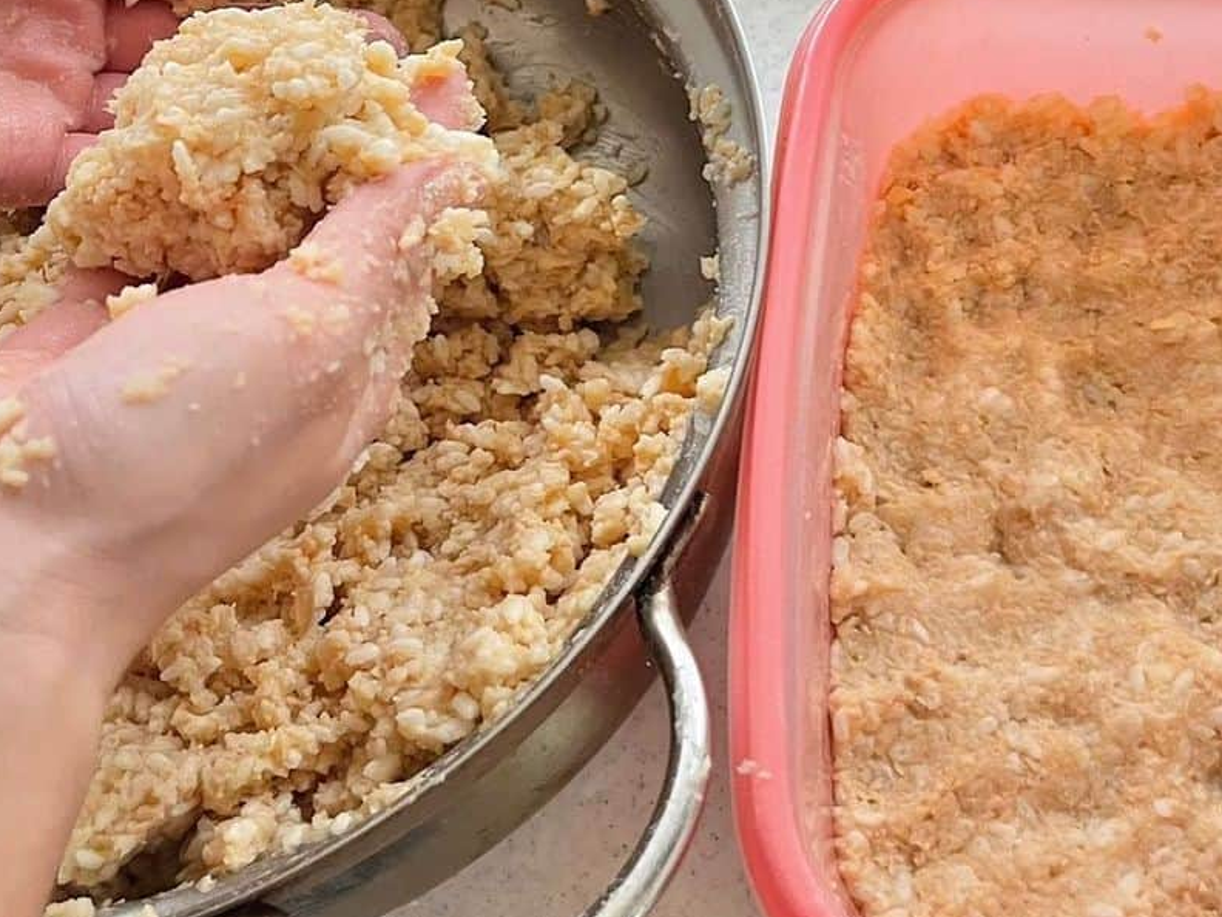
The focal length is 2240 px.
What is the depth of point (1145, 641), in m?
0.528
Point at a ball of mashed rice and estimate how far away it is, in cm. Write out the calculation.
Location: (256, 138)
Edge pixels: (47, 221), (460, 57)
Apparent size = sqrt((460 - 47)**2 + (221 - 57)**2) = 444 px
Physical size ~ 10.1 cm
Distance from the camera = focal length * physical size / apparent size = 2240 * 10.1 / 444 = 51.0 cm
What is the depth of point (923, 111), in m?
0.604
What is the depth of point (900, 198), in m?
0.590
